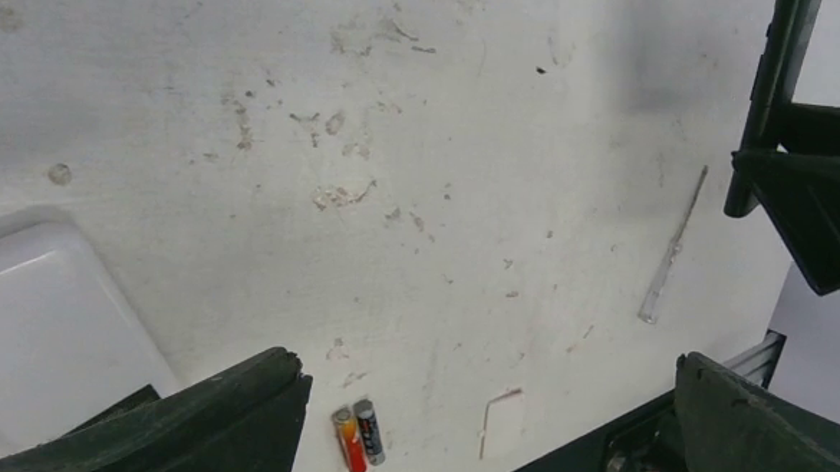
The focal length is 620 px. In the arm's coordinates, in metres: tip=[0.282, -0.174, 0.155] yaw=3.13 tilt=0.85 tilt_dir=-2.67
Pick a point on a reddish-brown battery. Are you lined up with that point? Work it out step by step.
Reddish-brown battery: pixel (343, 419)
Where the gripper would land if lowered vertically: (227, 199)
Offset right in the image: about 0.030 m
Offset up in the image: about -0.129 m
Image right, in the arm's axes = (cos(yaw), sin(yaw)) = (cos(3.13), sin(3.13)) = (-1.000, 0.012)
Image up, in the arm's axes = (-sin(yaw), cos(yaw)) = (-0.012, -1.000)
Move = offset right * image right + offset up * image up = 0.030 * (-1.000, 0.012) + (-0.129) * (-0.012, -1.000) = (-0.028, 0.129) m
Target = tip + move = (0.282, -0.174) + (-0.028, 0.129) = (0.254, -0.045) m
Distance to move = sqrt((-0.028)^2 + 0.129^2) = 0.132 m
Lined up (within 0.02 m)? 0.132 >= 0.02, so no
